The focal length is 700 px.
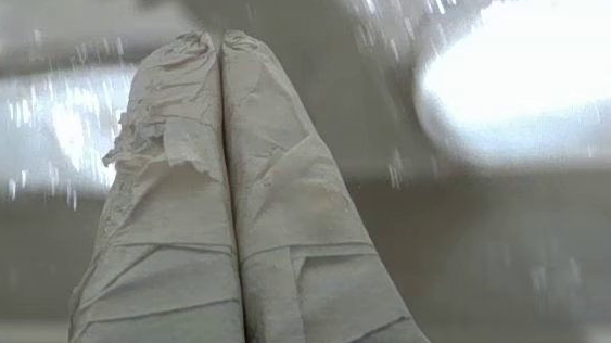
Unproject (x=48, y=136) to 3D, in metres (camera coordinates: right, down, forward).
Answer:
(-0.187, -0.024, 0.489)

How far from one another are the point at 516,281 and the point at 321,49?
0.621 ft

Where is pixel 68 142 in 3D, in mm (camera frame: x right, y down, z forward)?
(-172, -20, 490)

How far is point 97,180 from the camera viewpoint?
0.508m

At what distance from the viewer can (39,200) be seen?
53.7 centimetres

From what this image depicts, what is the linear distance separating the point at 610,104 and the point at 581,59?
0.113 feet

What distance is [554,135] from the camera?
48.2cm

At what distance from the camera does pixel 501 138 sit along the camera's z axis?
489 millimetres

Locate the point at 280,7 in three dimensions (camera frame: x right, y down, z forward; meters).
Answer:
(-0.017, -0.109, 0.464)

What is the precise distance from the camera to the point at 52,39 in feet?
1.571

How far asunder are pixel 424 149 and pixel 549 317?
0.433 ft

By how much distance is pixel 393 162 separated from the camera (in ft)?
1.733

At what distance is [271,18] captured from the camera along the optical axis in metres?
0.467

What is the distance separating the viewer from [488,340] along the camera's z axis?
450 mm

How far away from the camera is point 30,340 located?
1.445 ft

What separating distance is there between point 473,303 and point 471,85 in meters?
0.135
